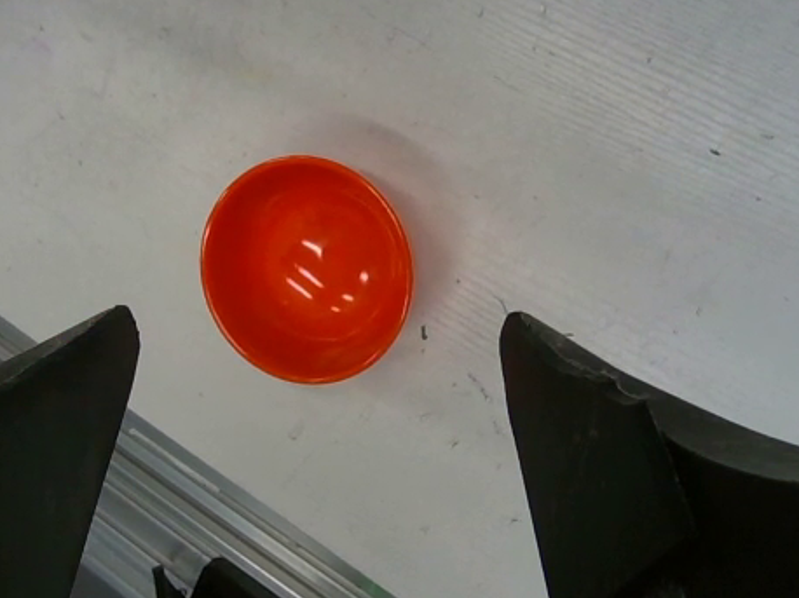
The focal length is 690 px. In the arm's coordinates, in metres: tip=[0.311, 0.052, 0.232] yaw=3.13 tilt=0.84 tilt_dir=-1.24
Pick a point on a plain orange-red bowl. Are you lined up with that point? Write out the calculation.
Plain orange-red bowl: at (304, 243)
Where the gripper would land if it went straight down: (485, 243)
Gap right in the picture ≈ -0.089 m
Gap up in the picture ≈ -0.001 m
Picture right, in the arm's axes = (cos(yaw), sin(yaw)) = (cos(3.13), sin(3.13)) = (-1.000, 0.012)
Picture up, in the arm's axes = (-sin(yaw), cos(yaw)) = (-0.012, -1.000)
Move = gap right · picture right + gap up · picture up = -0.089 · (-1.000, 0.012) + (-0.001) · (-0.012, -1.000) = (0.089, 0.000) m
Target = tip + move = (0.311, 0.052) + (0.089, 0.000) = (0.400, 0.052) m
Distance to move = √(0.089² + 0.000²) = 0.089 m
Lined up (within 0.02 m)? 0.089 ≥ 0.02, so no
